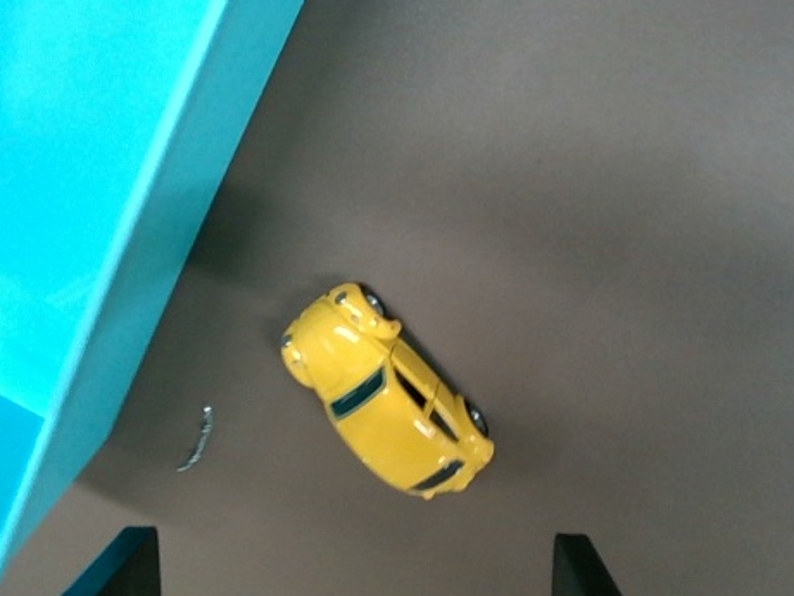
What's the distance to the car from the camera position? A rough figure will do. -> Approximately 271 millimeters.
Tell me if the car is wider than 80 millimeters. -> no
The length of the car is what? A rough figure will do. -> It's 105 millimeters long.
